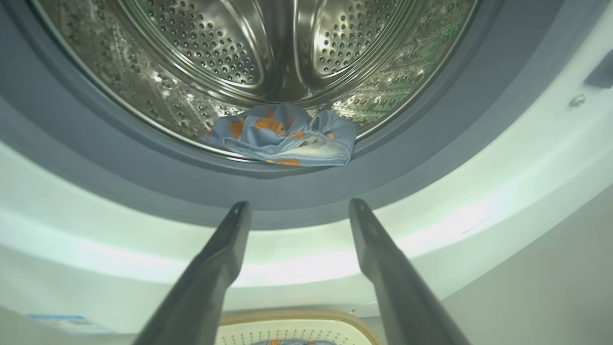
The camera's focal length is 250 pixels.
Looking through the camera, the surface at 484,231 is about 0.202 m away.
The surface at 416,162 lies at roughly 0.153 m from the camera.
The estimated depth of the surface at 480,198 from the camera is 0.187 m.
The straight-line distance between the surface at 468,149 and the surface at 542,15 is 0.071 m.
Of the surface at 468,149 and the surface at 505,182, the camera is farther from the surface at 505,182.
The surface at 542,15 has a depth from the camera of 0.096 m.
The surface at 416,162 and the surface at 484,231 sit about 0.106 m from each other.
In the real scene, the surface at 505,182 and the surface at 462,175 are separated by 0.038 m, point to point.
